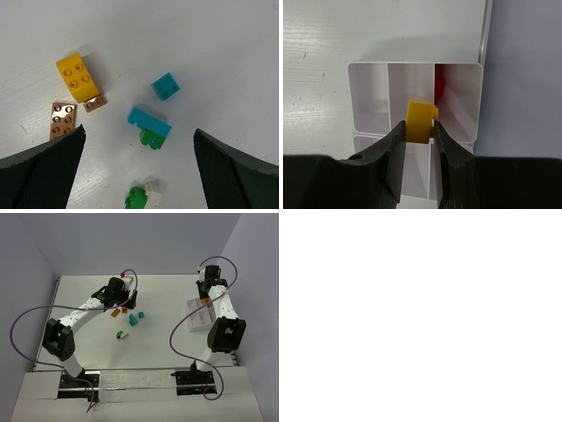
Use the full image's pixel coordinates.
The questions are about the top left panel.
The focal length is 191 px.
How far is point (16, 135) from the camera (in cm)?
27.7
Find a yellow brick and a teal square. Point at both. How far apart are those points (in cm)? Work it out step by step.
Yellow brick: at (78, 78), depth: about 24.1 cm
Teal square: at (165, 86), depth: about 28.8 cm
Gap in the image plane: about 11.5 cm
Depth gap = 28.8 - 24.1 = 4.7 cm
Straight-line distance = sqrt(gap in the image plane^2 + depth gap^2) = sqrt(11.5^2 + 4.7^2) = 12.4 cm
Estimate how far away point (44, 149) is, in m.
0.097
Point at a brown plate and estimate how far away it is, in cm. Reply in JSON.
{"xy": [62, 119], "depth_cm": 27.8}
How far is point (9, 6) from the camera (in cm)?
26.7
